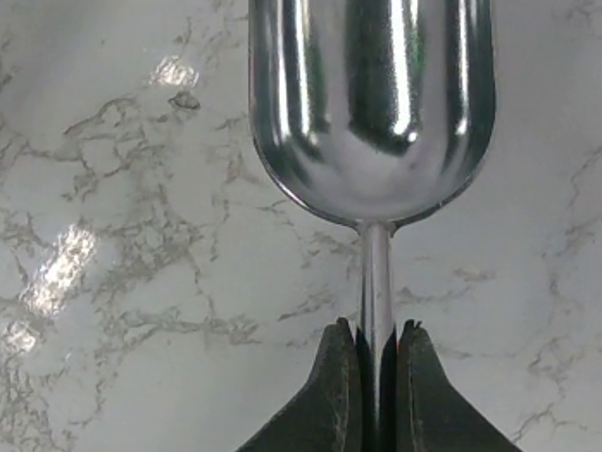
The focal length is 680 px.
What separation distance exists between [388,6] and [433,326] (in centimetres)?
17.2

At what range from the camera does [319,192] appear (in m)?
0.14

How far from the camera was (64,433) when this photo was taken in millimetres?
307

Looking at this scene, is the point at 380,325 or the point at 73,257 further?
the point at 73,257

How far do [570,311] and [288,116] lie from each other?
18.1 cm

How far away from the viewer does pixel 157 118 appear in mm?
293

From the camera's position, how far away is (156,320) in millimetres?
298

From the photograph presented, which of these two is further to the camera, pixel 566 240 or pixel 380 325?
pixel 566 240

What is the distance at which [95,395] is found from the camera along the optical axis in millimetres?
304

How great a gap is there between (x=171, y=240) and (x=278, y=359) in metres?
0.07

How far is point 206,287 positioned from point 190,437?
6.6 centimetres

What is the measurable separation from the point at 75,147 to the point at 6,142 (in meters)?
0.03

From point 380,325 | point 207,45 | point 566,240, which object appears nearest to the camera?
point 380,325

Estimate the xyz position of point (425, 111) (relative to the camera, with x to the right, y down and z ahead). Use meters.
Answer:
(0.026, -0.023, 0.137)

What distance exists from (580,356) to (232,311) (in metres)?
0.15

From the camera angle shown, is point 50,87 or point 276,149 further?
point 50,87

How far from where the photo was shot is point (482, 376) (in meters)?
0.28

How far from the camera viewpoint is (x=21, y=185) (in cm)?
30.4

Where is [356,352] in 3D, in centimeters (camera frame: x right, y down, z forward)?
(1.0, 2.4, 12.5)

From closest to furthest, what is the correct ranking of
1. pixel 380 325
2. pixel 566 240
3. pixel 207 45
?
pixel 380 325
pixel 566 240
pixel 207 45

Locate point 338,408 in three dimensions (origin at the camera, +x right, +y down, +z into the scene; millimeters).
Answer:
(6, 27, 98)

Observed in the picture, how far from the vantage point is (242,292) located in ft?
0.95

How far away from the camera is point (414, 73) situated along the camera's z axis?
0.448 feet
